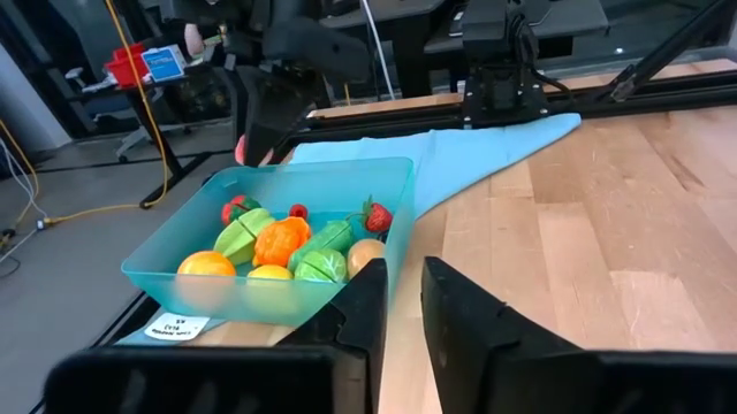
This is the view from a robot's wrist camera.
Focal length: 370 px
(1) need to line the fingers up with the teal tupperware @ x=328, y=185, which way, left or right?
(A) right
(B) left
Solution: B
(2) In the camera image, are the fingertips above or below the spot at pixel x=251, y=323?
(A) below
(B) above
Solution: B
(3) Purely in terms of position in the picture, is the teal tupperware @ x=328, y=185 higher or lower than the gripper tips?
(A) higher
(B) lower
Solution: A
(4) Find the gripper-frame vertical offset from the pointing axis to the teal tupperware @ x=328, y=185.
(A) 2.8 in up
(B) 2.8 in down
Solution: B
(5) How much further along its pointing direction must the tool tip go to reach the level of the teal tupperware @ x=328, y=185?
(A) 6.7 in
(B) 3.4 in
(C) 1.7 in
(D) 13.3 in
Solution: D
